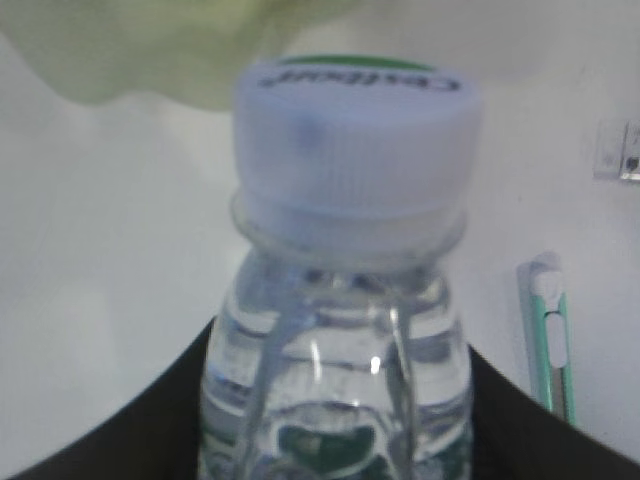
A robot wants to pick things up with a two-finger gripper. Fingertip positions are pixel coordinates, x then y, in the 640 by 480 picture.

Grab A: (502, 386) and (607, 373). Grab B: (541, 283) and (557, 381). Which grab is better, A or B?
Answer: A

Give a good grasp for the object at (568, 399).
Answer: [[515, 343], [586, 337]]

